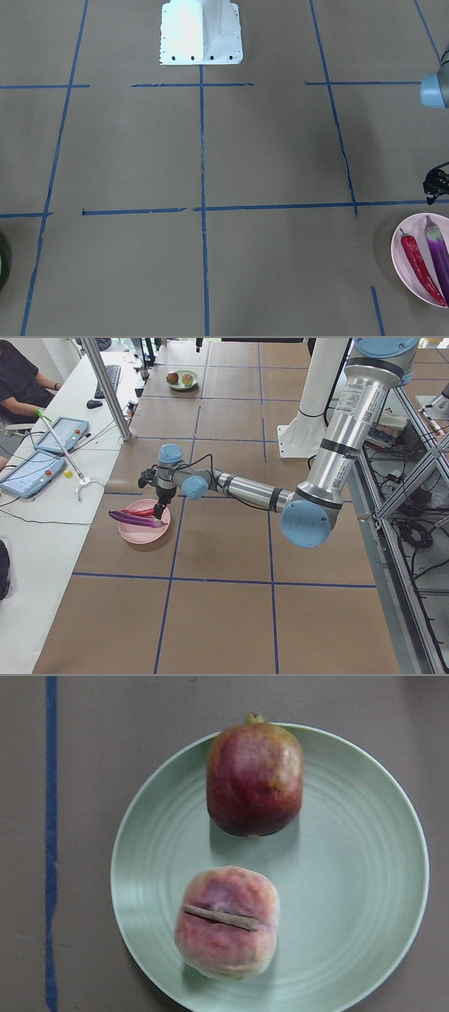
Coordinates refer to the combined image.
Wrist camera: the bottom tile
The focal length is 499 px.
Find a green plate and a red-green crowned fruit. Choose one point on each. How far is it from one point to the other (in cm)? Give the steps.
Green plate: pixel (358, 885), depth ~ 37.4 cm
Red-green crowned fruit: pixel (254, 776), depth ~ 32.5 cm
Gap in the image plane ~ 10.6 cm
Depth gap = 37.4 - 32.5 = 4.9 cm
Straight-line distance = sqrt(gap in the image plane**2 + depth gap**2) = sqrt(10.6**2 + 4.9**2) = 11.7 cm
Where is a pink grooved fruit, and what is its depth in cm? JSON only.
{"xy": [227, 922], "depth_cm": 31.5}
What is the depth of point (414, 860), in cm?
35.4
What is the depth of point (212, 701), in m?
0.419
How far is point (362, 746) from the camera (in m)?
0.397
